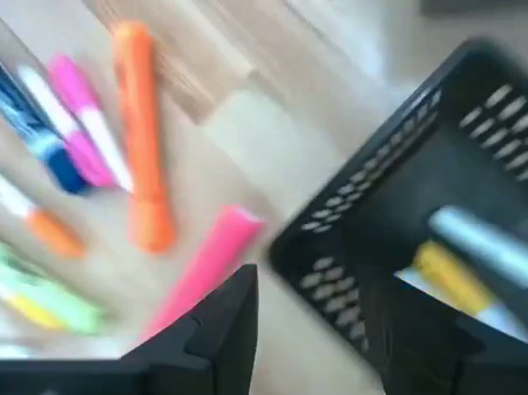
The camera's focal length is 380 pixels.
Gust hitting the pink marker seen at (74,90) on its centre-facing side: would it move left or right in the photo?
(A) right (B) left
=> (B) left
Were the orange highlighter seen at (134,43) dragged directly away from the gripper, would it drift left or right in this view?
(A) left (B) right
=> (A) left
